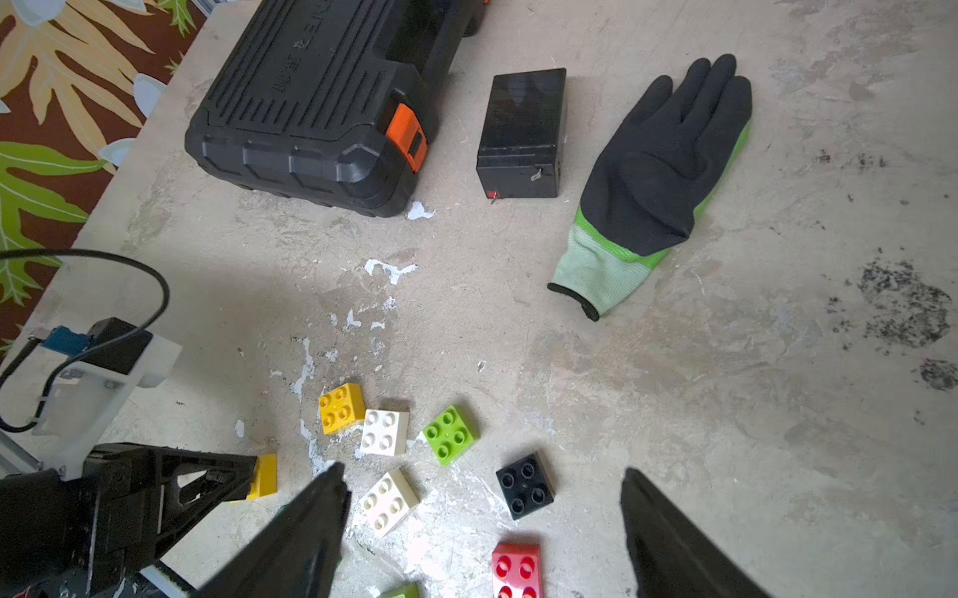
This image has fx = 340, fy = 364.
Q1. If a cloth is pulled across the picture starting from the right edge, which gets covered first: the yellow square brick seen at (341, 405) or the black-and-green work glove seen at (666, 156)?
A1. the black-and-green work glove

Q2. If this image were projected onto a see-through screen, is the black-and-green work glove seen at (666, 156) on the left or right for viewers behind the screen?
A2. left

